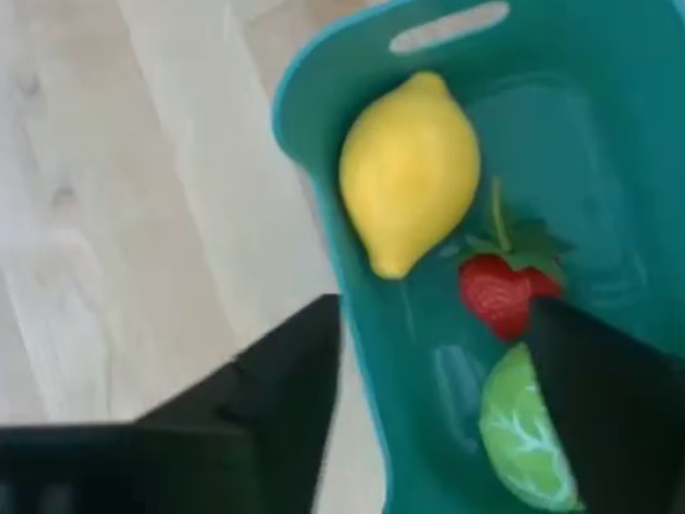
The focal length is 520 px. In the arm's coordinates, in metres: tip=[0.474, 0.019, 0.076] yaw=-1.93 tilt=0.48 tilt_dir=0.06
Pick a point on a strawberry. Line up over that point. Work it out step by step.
Strawberry: pixel (498, 286)
Going straight down, the gripper lands at: (460, 306)
Error right in the image ≈ 0.012 m
Error up in the image ≈ 0.007 m
Image right, in the arm's axes = (cos(yaw), sin(yaw)) = (cos(-1.93), sin(-1.93)) = (-0.352, -0.936)
Image up, in the arm's axes = (-sin(yaw), cos(yaw)) = (0.936, -0.352)
Move = error right × image right + error up × image up = 0.012 × (-0.352, -0.936) + 0.007 × (0.936, -0.352) = (0.002, -0.014) m
Goal = tip + move = (0.474, 0.019) + (0.002, -0.014) = (0.476, 0.005) m
Distance to move = √(0.002² + (-0.014)²) = 0.014 m
Lined up already (within 0.02 m)? 0.014 < 0.02, so yes
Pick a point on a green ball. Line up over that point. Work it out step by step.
Green ball: pixel (526, 434)
Going straight down, the gripper lands at: (460, 306)
Error right in the image ≈ 0.018 m
Error up in the image ≈ -0.032 m
Image right, in the arm's axes = (cos(yaw), sin(yaw)) = (cos(-1.93), sin(-1.93)) = (-0.352, -0.936)
Image up, in the arm's axes = (-sin(yaw), cos(yaw)) = (0.936, -0.352)
Move = error right × image right + error up × image up = 0.018 × (-0.352, -0.936) + (-0.032) × (0.936, -0.352) = (-0.036, -0.006) m
Goal = tip + move = (0.474, 0.019) + (-0.036, -0.006) = (0.438, 0.013) m
Distance to move = √((-0.036)² + (-0.006)²) = 0.036 m
Lined up already (within 0.02 m)? 0.036 ≥ 0.02, so no
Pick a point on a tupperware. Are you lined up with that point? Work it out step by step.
Tupperware: pixel (302, 83)
Going straight down, the gripper lands at: (460, 306)
Error right in the image ≈ -0.038 m
Error up in the image ≈ 0.062 m
Image right, in the arm's axes = (cos(yaw), sin(yaw)) = (cos(-1.93), sin(-1.93)) = (-0.352, -0.936)
Image up, in the arm's axes = (-sin(yaw), cos(yaw)) = (0.936, -0.352)
Move = error right × image right + error up × image up = -0.038 × (-0.352, -0.936) + 0.062 × (0.936, -0.352) = (0.071, 0.014) m
Goal = tip + move = (0.474, 0.019) + (0.071, 0.014) = (0.545, 0.033) m
Distance to move = √(0.071² + 0.014²) = 0.072 m
Lined up (within 0.02 m)? 0.072 ≥ 0.02, so no
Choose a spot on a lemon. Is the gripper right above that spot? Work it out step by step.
Lemon: pixel (409, 171)
Going straight down, the gripper lands at: (460, 306)
Error right in the image ≈ -0.013 m
Error up in the image ≈ 0.039 m
Image right, in the arm's axes = (cos(yaw), sin(yaw)) = (cos(-1.93), sin(-1.93)) = (-0.352, -0.936)
Image up, in the arm's axes = (-sin(yaw), cos(yaw)) = (0.936, -0.352)
Move = error right × image right + error up × image up = -0.013 × (-0.352, -0.936) + 0.039 × (0.936, -0.352) = (0.041, -0.002) m
Goal = tip + move = (0.474, 0.019) + (0.041, -0.002) = (0.515, 0.017) m
Distance to move = √(0.041² + (-0.002)²) = 0.041 m
Lined up (within 0.02 m)? 0.041 ≥ 0.02, so no
